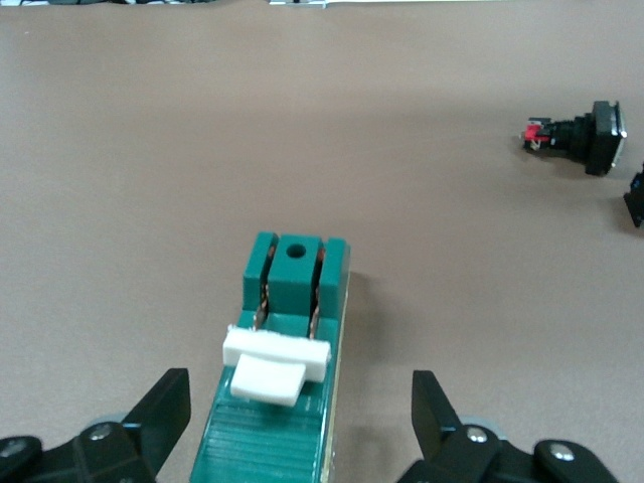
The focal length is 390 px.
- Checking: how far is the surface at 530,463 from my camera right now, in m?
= 0.100
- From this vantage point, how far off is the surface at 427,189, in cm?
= 27.2
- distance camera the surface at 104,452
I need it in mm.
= 98
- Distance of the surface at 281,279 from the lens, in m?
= 0.158
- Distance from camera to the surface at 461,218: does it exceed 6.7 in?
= yes
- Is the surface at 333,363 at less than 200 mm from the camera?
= yes
